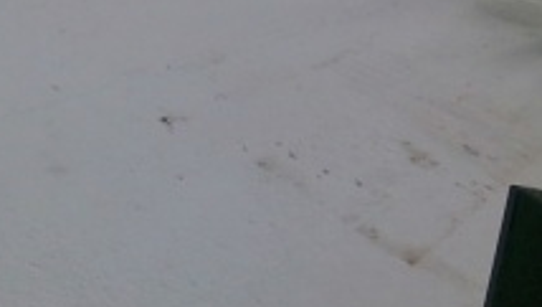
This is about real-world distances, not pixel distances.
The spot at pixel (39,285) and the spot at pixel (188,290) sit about 0.05 m from each other.
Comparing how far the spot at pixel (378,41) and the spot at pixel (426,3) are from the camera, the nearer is the spot at pixel (378,41).
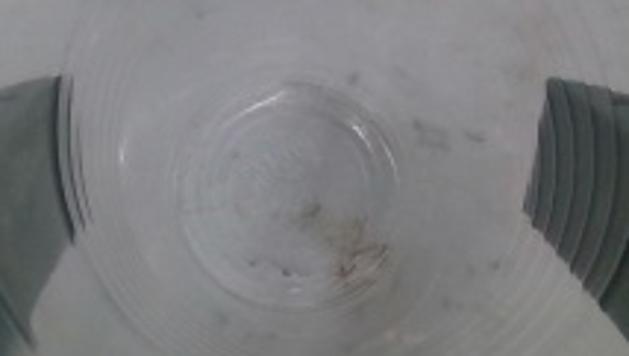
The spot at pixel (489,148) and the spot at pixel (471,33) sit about 0.03 m from each other.
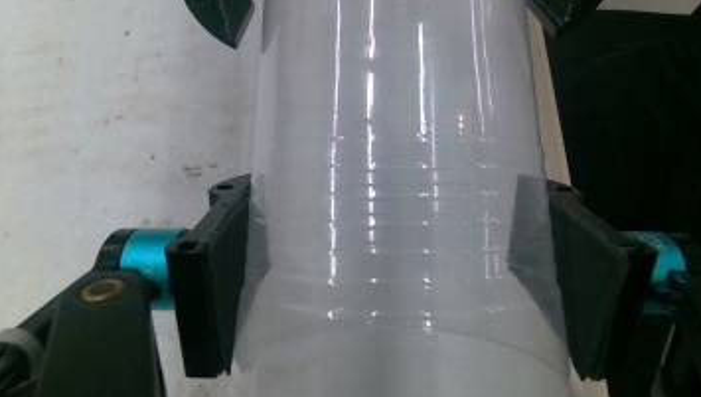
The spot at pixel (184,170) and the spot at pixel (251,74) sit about 0.06 m from each other.
